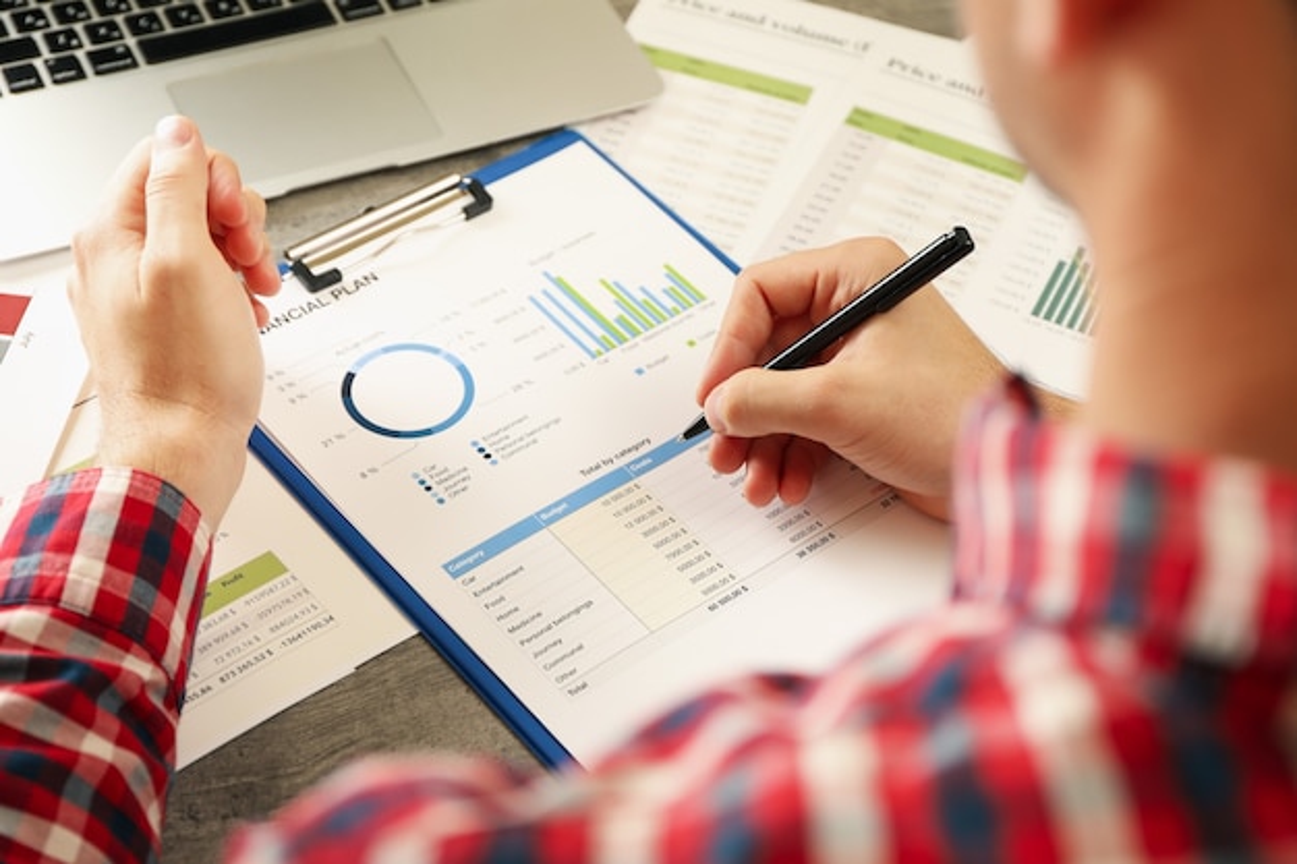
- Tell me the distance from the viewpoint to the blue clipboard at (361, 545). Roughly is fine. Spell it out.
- eighty-four centimetres
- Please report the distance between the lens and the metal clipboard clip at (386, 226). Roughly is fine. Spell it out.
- ninety-four centimetres
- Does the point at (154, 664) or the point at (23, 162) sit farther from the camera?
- the point at (23, 162)
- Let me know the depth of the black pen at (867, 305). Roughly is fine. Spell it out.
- eighty-six centimetres
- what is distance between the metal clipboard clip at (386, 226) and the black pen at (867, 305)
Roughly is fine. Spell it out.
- twenty-one centimetres
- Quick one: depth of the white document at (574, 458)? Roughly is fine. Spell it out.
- eighty-seven centimetres
